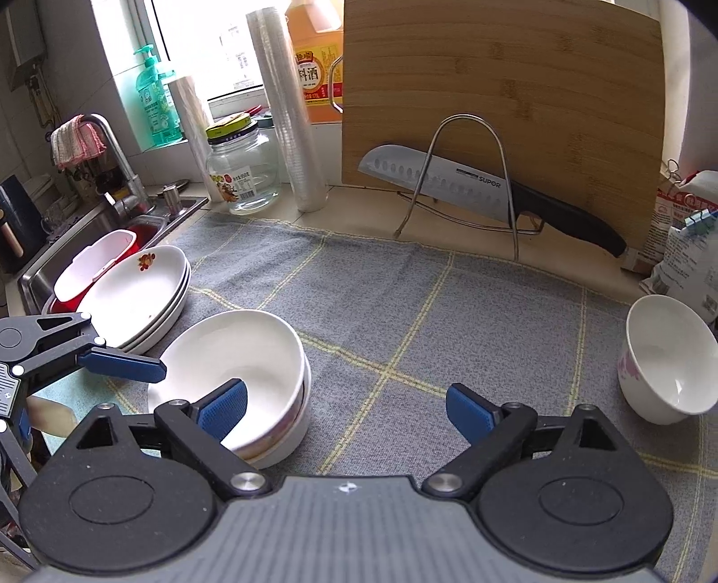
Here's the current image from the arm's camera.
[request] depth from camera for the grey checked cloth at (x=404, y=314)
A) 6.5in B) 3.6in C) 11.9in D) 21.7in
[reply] C
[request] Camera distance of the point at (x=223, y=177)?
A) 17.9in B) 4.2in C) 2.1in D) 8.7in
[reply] A
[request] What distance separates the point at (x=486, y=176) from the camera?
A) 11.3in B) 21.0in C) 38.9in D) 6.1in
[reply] A
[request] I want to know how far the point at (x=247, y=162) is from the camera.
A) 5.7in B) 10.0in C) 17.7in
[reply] C
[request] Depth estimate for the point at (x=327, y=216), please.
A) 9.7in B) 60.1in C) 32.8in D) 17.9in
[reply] D
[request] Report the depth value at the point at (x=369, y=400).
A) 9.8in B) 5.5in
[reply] A
